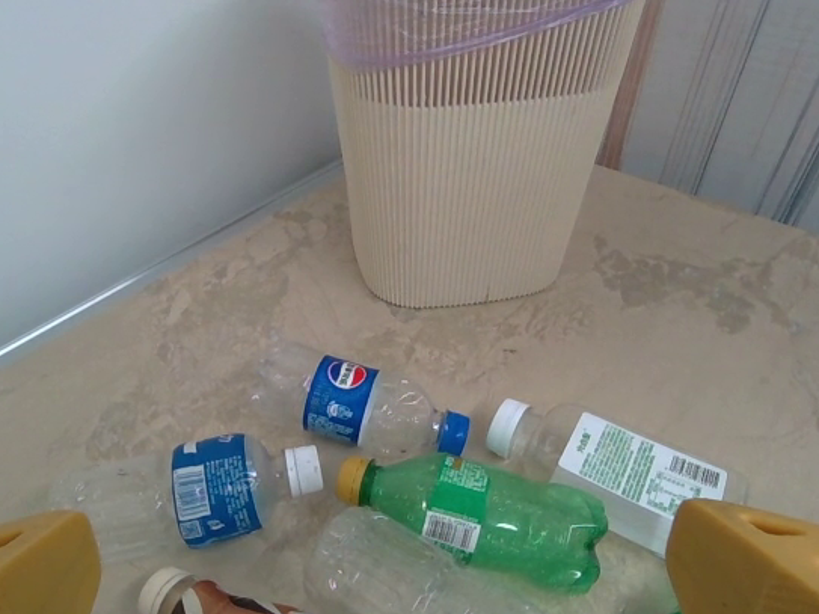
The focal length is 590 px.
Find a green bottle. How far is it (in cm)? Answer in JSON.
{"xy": [506, 522], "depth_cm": 33.0}
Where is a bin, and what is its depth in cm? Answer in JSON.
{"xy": [475, 67], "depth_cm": 39.0}
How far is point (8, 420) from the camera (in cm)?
46.6
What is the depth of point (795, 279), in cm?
56.8
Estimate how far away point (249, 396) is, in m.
0.48
